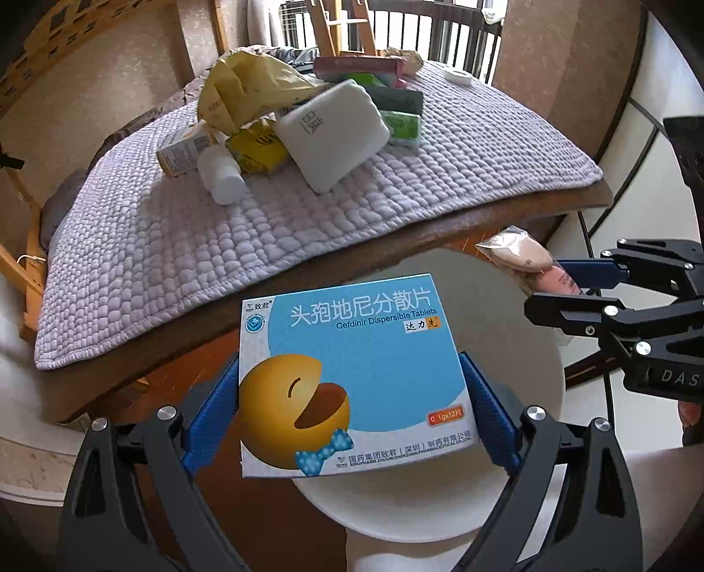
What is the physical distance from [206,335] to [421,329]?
4.59 inches

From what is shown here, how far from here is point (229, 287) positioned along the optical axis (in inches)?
5.78

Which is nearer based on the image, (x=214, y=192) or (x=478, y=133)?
(x=214, y=192)

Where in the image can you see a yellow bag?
(247,88)

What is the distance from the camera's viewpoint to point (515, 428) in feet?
0.203

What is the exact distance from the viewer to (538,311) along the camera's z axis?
112mm

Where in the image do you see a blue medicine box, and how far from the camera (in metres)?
(352, 379), 0.096 metres

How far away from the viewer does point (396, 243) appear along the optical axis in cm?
16.5

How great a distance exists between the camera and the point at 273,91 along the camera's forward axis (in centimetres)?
17.1

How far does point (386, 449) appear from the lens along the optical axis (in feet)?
0.263

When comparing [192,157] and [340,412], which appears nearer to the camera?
[340,412]

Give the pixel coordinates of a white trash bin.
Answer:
(522, 393)

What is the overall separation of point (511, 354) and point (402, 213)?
182 mm

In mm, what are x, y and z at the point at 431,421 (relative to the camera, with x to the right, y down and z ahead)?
(29, 47, 85)

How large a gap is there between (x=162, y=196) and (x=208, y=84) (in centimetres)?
11.0

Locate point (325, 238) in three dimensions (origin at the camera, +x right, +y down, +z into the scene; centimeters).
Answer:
(-1.4, -3.0, 16.2)

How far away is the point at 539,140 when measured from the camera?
24.1 centimetres

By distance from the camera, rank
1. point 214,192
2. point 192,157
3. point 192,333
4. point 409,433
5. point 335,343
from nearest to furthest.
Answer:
1. point 409,433
2. point 335,343
3. point 192,333
4. point 214,192
5. point 192,157

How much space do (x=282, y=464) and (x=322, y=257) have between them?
115 mm

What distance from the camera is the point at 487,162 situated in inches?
8.06

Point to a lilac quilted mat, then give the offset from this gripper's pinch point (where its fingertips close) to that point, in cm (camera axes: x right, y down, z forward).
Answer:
[220,238], offset (-8.6, -6.8, 3.4)
